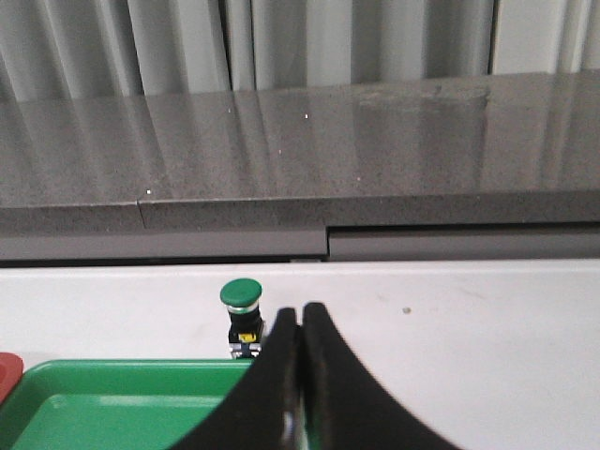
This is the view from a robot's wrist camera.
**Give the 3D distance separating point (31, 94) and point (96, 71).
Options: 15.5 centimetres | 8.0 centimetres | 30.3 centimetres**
15.5 centimetres

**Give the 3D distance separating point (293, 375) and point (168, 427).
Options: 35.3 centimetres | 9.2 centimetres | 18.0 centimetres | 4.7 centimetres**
35.3 centimetres

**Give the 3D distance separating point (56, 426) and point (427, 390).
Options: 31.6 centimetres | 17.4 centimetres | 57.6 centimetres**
31.6 centimetres

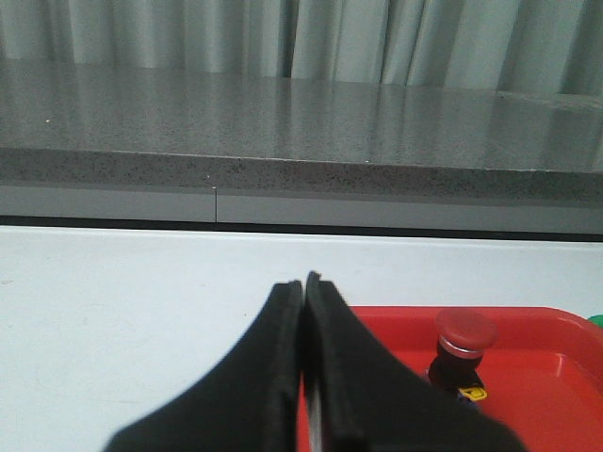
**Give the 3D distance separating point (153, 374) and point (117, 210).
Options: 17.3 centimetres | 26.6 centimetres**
26.6 centimetres

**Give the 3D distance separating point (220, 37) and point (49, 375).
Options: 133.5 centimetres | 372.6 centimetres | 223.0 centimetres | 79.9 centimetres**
79.9 centimetres

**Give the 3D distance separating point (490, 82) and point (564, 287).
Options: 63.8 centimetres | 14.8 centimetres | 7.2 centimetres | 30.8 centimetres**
63.8 centimetres

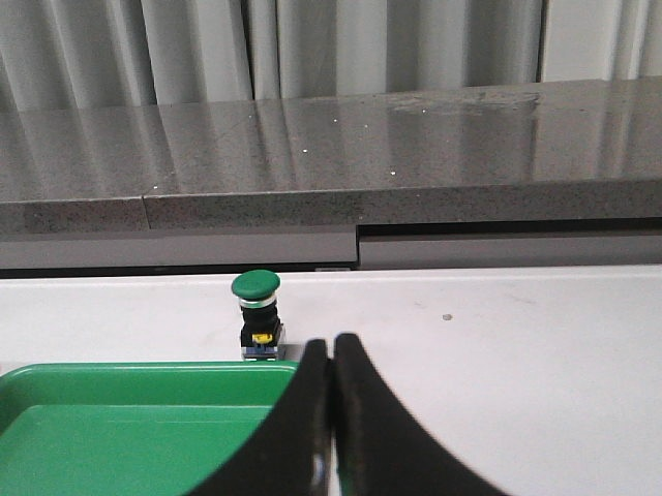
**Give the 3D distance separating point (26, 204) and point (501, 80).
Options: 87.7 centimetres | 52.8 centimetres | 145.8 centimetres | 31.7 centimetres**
87.7 centimetres

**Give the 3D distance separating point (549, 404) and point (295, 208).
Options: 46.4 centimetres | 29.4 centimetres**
29.4 centimetres

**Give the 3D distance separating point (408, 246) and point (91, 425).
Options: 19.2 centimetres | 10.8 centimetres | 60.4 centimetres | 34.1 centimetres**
34.1 centimetres

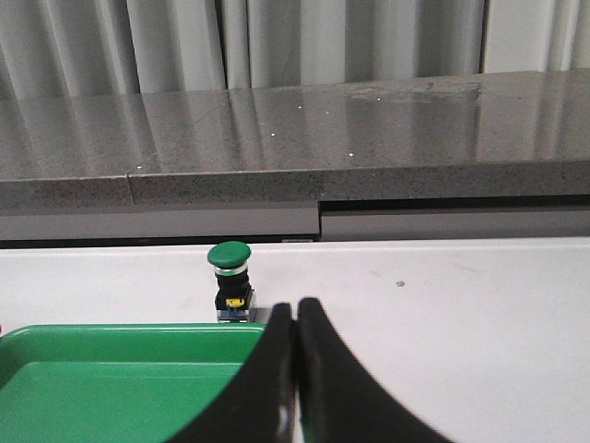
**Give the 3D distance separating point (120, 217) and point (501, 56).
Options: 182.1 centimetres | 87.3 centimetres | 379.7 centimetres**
87.3 centimetres

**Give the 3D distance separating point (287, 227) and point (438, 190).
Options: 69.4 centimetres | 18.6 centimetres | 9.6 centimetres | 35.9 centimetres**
18.6 centimetres

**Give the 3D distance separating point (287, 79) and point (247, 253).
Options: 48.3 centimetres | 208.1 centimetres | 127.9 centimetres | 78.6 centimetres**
78.6 centimetres

